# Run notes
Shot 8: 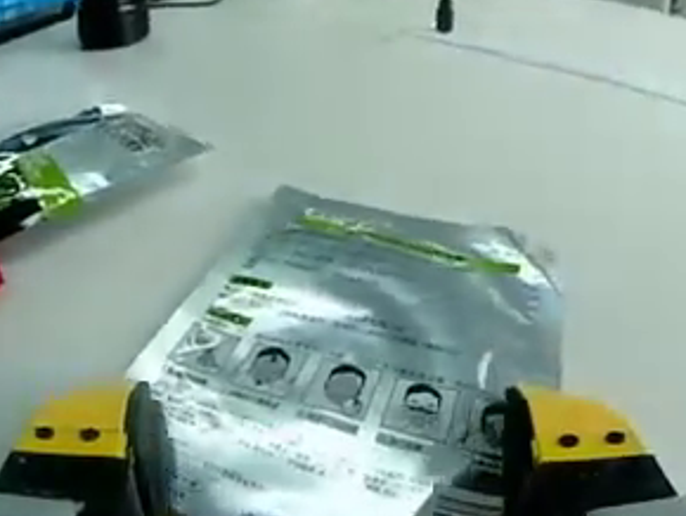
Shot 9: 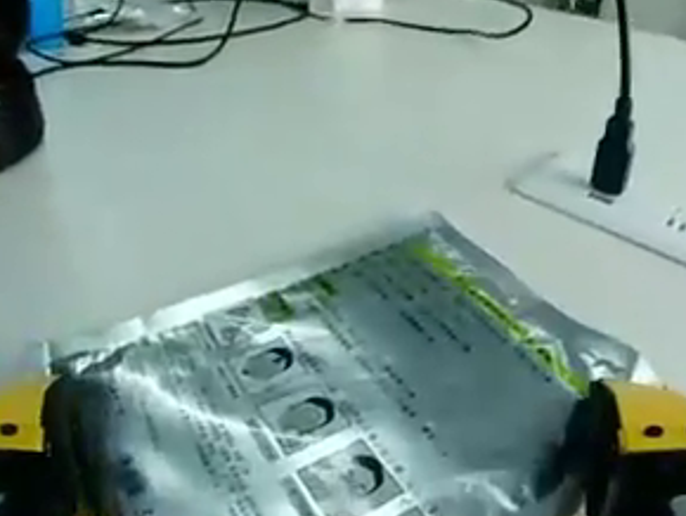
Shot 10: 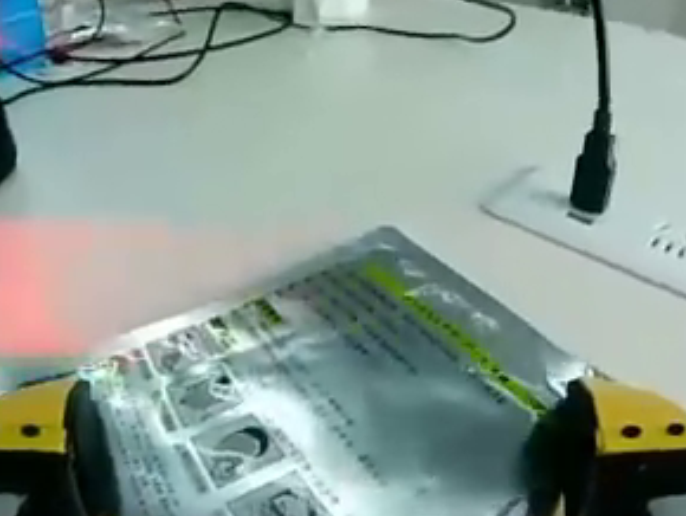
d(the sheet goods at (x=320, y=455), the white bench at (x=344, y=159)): 17.4 cm
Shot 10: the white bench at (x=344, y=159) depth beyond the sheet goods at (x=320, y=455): 14.1 cm
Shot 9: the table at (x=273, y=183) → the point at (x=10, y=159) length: 16.3 cm
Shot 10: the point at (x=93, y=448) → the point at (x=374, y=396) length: 7.3 cm
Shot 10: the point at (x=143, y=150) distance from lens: 28.5 cm
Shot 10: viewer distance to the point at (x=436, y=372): 13.8 cm
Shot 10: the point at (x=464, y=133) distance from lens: 28.4 cm
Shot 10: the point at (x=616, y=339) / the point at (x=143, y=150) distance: 26.9 cm
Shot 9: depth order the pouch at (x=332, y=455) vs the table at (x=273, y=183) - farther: the table
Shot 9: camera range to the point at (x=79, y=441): 9.9 cm
